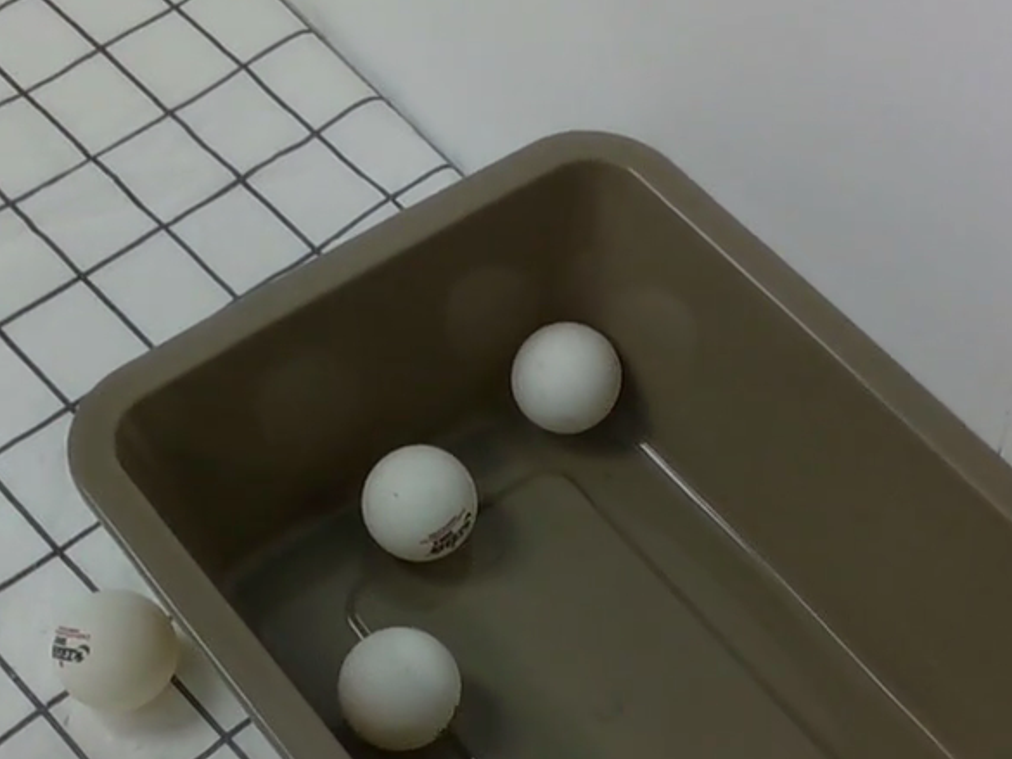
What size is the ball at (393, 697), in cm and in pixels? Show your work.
Real span ≈ 4.1 cm
Opposite edges: (370, 744), (426, 632)
Apparent span = √((426 − 370)² + (744 − 632)²) = 125 px
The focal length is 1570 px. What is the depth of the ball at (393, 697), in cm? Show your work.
Depth = focal length × real span / apparent span = 1570 × 4.1 / 125 = 51.5 cm
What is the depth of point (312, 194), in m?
0.659
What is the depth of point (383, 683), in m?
0.503
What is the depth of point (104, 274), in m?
0.629
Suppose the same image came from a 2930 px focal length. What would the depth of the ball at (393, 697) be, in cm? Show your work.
Depth = focal length × real span / apparent span = 2930 × 4.1 / 125 = 96.1 cm
